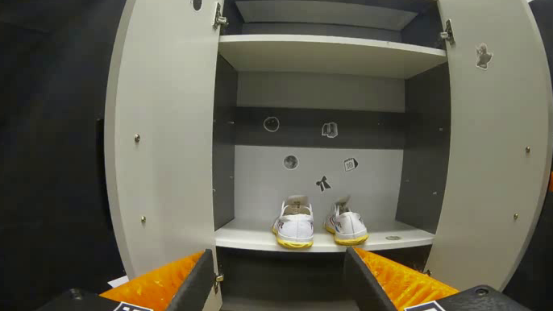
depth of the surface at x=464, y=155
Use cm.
About 34.6 centimeters.
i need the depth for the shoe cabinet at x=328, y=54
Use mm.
Somewhere near 480 millimeters.
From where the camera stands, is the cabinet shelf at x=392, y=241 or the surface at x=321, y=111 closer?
It looks like the cabinet shelf at x=392, y=241 is nearer.
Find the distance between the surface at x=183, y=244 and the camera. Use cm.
It's about 32.5 centimeters away.
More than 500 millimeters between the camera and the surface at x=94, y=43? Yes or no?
Yes
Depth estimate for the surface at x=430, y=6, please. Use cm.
About 39.2 centimeters.
